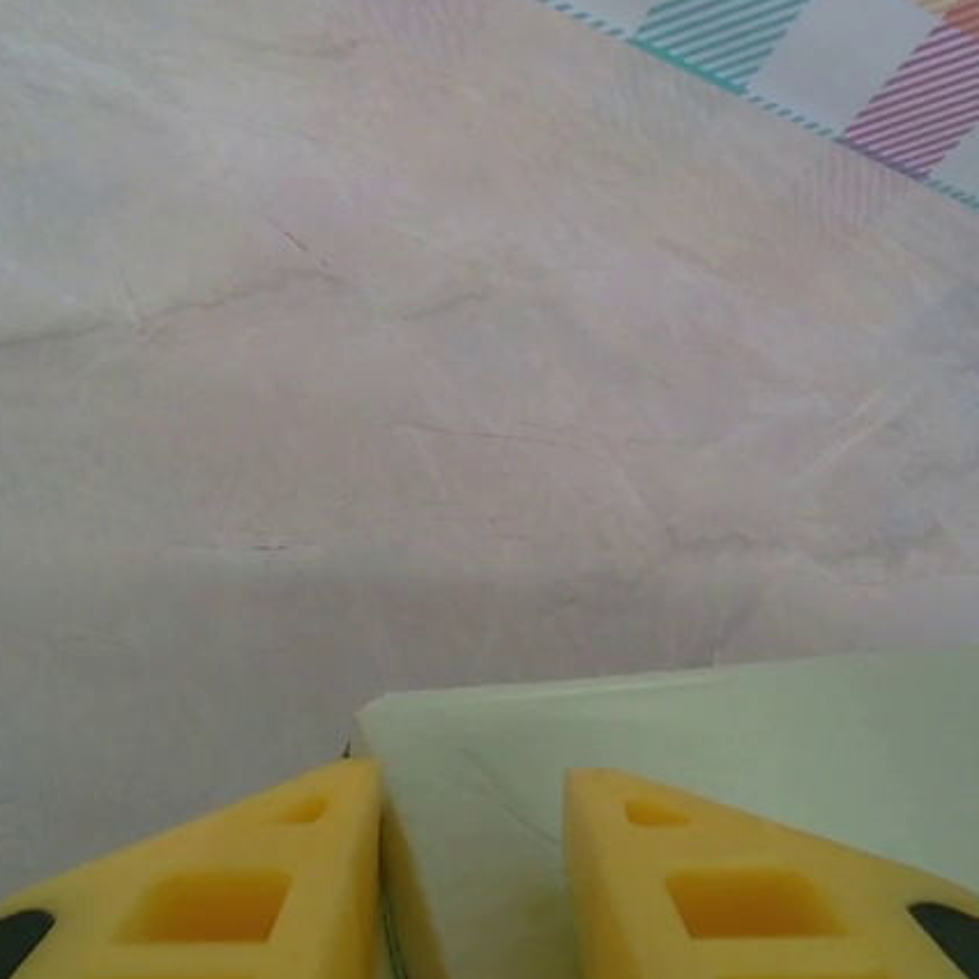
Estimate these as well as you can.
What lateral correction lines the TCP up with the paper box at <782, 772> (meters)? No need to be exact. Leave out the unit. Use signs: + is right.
0.04
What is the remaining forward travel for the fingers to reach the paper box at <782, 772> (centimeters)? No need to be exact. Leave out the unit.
2
